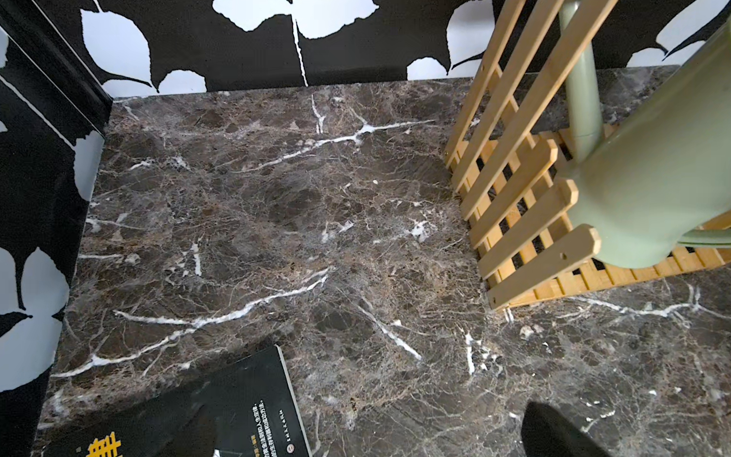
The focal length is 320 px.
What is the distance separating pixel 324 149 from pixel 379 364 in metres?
0.271

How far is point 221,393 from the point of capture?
0.297 meters

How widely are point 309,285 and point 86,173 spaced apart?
350 millimetres

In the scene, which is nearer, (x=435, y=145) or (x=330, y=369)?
(x=330, y=369)

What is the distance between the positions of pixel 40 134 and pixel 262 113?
25.3 cm

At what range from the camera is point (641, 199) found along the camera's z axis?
0.291m

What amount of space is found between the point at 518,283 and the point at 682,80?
190 millimetres

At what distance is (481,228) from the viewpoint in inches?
14.32

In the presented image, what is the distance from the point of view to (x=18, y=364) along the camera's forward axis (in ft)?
1.041

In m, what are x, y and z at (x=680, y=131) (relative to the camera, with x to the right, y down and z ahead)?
(0.243, -0.069, 0.247)

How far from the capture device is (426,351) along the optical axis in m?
0.339

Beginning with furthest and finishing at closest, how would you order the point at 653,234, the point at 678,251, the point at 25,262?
the point at 678,251 → the point at 25,262 → the point at 653,234

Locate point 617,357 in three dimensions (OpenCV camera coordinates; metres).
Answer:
(0.276, 0.132, 0.347)

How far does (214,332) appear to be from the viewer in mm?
337

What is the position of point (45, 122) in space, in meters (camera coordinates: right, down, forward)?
(-0.384, -0.118, 0.388)

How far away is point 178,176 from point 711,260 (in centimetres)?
66.0

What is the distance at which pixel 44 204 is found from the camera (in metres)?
0.373

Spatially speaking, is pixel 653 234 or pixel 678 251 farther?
pixel 678 251

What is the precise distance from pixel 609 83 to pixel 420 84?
31.7 centimetres

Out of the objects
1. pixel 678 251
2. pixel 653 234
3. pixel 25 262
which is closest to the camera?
pixel 653 234

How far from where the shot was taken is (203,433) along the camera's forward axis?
0.286 ft

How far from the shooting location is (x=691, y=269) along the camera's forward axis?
0.376 metres
